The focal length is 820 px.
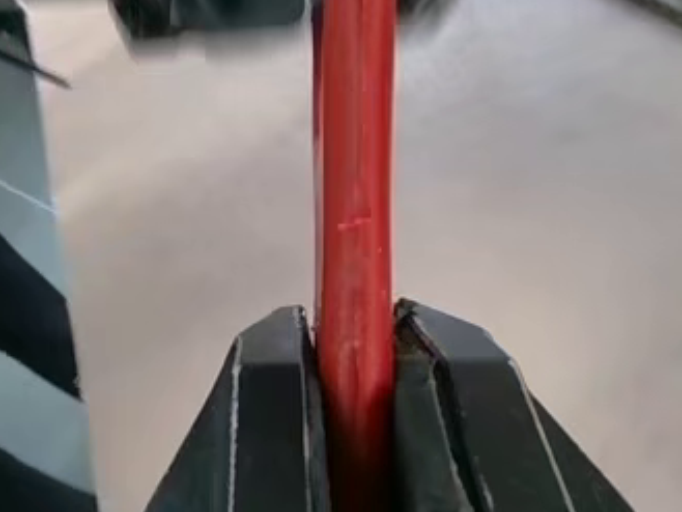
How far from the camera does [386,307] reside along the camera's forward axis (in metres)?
0.075

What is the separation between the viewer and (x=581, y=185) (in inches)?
9.26

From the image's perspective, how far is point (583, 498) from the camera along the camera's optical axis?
2.59 inches

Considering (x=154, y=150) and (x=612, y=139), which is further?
(x=154, y=150)

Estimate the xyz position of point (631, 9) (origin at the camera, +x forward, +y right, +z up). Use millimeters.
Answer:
(265, 91, 78)

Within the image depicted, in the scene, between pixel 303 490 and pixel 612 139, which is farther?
pixel 612 139

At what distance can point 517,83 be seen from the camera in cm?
26.9

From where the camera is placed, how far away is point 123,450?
24.9 cm

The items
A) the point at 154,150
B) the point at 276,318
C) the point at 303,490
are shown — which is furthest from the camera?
the point at 154,150

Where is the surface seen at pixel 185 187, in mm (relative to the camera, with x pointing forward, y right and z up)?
(311, -60, 27)

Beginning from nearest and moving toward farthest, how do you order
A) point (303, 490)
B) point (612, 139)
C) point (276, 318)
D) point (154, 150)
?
1. point (303, 490)
2. point (276, 318)
3. point (612, 139)
4. point (154, 150)

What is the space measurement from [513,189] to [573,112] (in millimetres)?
31

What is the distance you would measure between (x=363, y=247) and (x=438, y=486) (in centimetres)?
2.1

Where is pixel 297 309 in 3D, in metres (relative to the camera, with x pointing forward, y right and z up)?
(0.090, -0.005, -0.006)

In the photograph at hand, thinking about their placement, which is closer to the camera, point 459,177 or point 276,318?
point 276,318

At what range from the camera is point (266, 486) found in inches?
2.50

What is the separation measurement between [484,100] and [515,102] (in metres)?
0.011

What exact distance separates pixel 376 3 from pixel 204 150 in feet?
0.824

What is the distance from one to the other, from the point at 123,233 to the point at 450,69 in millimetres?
136

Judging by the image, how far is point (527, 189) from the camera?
0.242m

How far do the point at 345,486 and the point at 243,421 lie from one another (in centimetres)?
1.1

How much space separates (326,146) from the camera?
0.076m

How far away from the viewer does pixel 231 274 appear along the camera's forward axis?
273mm
